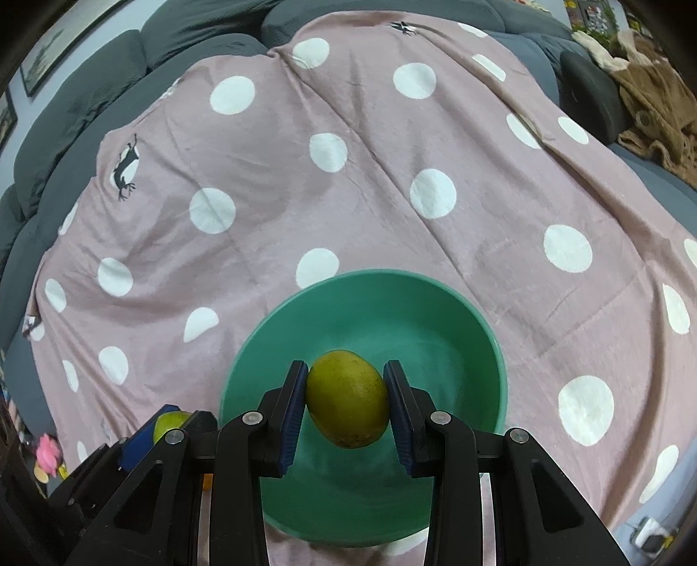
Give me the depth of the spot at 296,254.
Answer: 39.2cm
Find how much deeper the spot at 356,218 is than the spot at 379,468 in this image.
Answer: 19.6cm
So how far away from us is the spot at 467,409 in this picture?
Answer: 18.2cm
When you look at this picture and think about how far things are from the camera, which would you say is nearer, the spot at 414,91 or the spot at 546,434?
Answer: The spot at 546,434
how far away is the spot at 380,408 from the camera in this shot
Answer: 9.9cm
